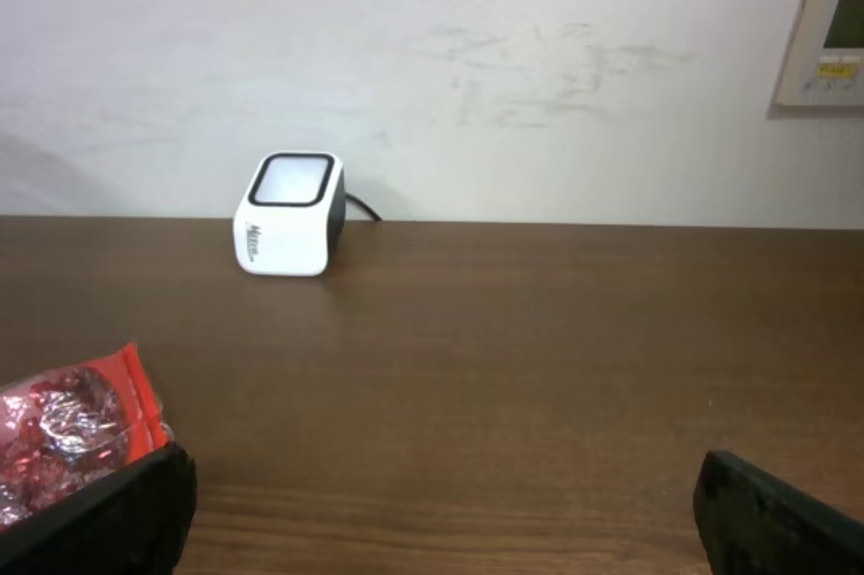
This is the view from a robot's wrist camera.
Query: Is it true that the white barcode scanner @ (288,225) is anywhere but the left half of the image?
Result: No
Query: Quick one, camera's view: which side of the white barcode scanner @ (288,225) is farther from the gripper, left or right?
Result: Left
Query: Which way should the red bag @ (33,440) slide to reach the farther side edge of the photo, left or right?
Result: Right
